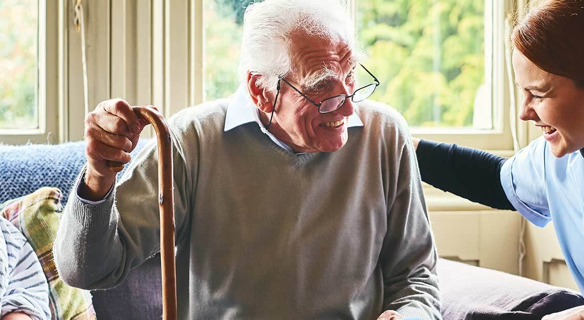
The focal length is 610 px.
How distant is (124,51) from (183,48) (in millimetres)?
208

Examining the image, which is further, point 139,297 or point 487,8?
point 487,8

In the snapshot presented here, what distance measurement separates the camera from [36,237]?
1.49 metres

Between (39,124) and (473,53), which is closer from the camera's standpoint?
(39,124)

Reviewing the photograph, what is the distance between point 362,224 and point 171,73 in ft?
3.40

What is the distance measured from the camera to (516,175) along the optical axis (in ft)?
5.21

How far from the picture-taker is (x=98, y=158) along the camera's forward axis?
1045mm

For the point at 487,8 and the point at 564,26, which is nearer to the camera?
the point at 564,26

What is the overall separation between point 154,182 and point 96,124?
29cm

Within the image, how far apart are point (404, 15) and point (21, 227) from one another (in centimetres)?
168

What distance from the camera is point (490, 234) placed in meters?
2.44

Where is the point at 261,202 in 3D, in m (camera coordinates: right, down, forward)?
(-0.07, 0.10, 1.40)

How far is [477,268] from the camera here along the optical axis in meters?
1.77

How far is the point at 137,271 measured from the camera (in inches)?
66.3

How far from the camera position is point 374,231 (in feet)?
4.79

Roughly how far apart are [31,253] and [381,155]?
864mm

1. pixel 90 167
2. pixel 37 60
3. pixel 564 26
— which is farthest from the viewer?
pixel 37 60

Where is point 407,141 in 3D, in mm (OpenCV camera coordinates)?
(292, -46, 1549)

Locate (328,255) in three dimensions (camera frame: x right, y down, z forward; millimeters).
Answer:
(85, 219, 1409)

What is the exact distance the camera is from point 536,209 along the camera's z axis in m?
1.60

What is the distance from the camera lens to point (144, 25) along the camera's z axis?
212cm

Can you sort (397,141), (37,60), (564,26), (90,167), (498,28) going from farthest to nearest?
(498,28)
(37,60)
(397,141)
(564,26)
(90,167)

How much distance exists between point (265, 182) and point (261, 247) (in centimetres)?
15
